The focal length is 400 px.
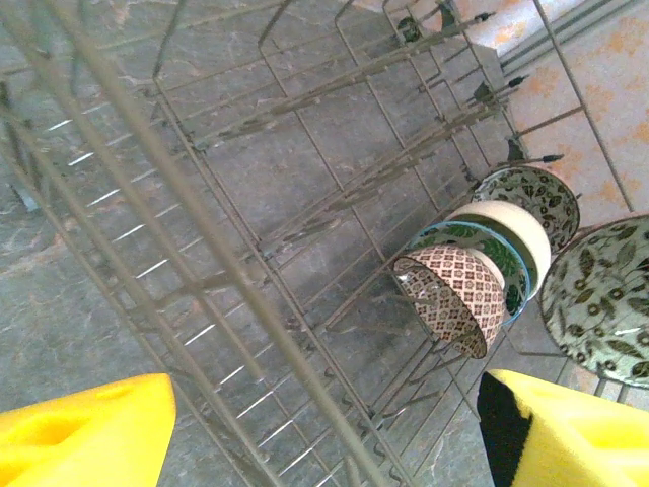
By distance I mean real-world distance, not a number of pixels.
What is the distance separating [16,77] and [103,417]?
331 mm

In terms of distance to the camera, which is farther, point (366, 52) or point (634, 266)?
point (366, 52)

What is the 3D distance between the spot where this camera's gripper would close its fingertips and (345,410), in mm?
317

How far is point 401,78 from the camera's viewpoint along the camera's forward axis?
0.529 meters

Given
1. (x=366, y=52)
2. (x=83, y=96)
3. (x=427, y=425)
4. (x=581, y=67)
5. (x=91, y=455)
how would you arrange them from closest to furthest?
(x=91, y=455) → (x=83, y=96) → (x=427, y=425) → (x=366, y=52) → (x=581, y=67)

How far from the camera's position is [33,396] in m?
0.264

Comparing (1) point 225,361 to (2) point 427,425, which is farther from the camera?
(2) point 427,425

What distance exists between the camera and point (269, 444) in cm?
33.9

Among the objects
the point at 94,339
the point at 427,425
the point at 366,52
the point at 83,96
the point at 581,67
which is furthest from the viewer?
the point at 581,67

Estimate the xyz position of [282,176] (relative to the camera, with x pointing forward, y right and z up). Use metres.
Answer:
(0.401, -0.037, 0.069)

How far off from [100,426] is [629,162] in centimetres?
74.1

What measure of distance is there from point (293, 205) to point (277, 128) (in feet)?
0.270

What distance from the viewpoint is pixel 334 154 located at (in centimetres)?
44.3

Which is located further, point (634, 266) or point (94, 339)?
point (94, 339)

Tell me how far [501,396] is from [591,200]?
69.3 cm

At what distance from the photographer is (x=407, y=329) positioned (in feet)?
1.474

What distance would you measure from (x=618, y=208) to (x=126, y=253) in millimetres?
682

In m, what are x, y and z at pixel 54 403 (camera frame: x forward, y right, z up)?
(0.076, -0.051, -0.030)

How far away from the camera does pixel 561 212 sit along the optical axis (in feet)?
1.475

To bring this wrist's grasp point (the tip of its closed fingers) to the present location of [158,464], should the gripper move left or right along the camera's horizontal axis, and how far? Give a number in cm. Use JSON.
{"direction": "left", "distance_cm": 3.7}

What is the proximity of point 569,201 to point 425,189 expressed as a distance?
16.0cm

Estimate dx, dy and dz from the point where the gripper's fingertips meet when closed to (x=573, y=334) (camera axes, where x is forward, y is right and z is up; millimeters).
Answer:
(181, 175, -28)

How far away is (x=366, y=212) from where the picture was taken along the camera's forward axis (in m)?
0.452

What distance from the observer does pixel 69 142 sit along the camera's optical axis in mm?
304

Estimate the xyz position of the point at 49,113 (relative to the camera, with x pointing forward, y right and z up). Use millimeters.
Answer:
(301, -206, 100)

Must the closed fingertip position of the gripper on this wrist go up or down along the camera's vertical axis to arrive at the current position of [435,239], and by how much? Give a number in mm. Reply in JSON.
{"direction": "up", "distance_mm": 39}

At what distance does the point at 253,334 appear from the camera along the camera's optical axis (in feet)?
1.154
